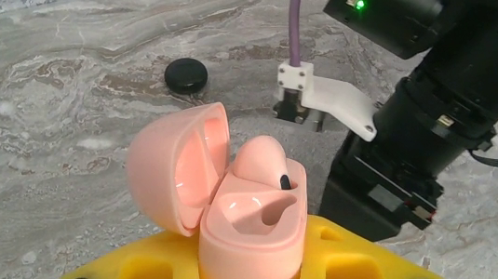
A gripper closing on the black round puck needs an opening of about 4.7 centimetres.
